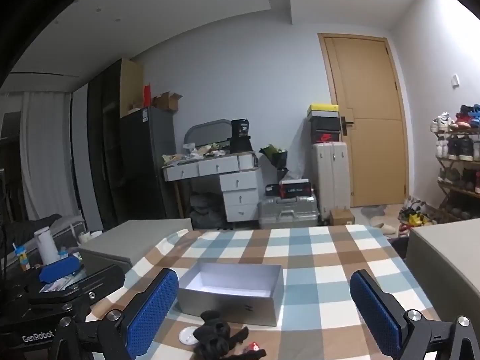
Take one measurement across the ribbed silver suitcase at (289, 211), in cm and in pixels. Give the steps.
True size: about 46.7 cm
Opposite edges: (259, 214), (317, 210)
Size in the image = sqrt((317 - 259)^2 + (214 - 210)^2) = 58 px
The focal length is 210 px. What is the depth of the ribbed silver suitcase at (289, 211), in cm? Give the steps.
Distance = focal length * true size / size in the image = 210 * 46.7 / 58 = 169.1 cm
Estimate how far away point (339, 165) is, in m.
1.652
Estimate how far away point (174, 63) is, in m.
1.976
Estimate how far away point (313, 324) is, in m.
0.288
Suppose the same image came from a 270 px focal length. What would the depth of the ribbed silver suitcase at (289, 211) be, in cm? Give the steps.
Distance = focal length * true size / size in the image = 270 * 46.7 / 58 = 217.4 cm
